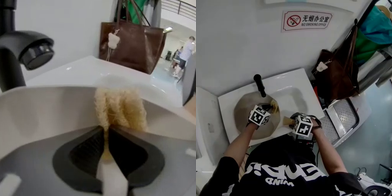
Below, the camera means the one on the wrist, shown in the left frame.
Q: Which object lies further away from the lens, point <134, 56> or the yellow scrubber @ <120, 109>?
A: point <134, 56>
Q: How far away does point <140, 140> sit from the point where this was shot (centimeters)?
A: 7.0
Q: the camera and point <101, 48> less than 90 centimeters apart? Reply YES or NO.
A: YES.
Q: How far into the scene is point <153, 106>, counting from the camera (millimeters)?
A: 112
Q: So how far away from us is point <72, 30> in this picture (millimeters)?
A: 261
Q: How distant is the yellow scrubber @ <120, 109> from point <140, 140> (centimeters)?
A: 5.3
